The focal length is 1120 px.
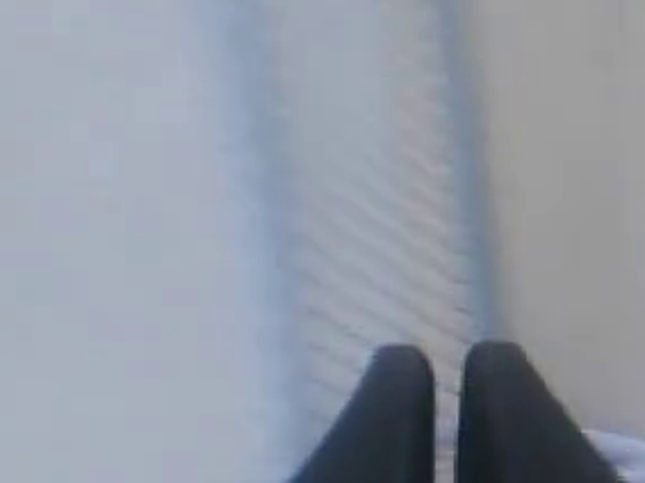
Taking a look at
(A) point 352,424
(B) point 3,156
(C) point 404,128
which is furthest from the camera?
(C) point 404,128

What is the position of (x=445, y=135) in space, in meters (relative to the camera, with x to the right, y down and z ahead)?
(0.041, -0.036, 0.373)

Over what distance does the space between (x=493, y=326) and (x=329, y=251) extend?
59 millimetres

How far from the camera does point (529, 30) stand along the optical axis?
1.100 feet

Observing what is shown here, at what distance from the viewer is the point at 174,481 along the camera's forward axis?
0.37 metres

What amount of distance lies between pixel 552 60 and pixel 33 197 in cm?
16.1

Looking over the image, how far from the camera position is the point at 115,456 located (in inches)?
14.33

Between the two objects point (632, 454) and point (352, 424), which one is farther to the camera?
point (632, 454)

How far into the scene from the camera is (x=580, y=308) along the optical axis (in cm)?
32.9

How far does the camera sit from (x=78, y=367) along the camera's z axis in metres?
0.36

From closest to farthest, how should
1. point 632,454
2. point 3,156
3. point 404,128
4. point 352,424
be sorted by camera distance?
point 352,424, point 632,454, point 3,156, point 404,128

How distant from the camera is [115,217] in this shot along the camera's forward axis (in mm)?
362

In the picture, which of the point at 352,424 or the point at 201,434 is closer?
the point at 352,424

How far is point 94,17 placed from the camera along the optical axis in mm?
356

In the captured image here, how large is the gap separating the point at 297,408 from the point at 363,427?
11.94 inches

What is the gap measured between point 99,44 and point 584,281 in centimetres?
16.6

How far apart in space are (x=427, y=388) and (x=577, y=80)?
0.763 ft

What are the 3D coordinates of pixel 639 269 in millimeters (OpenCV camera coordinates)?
(88, 8, 305)

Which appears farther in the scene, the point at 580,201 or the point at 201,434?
the point at 201,434

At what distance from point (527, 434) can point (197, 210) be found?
28.9 centimetres

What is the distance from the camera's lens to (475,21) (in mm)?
359

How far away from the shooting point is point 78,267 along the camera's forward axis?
35.6 cm

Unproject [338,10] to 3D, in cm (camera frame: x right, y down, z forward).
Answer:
(0.5, -7.5, 36.0)
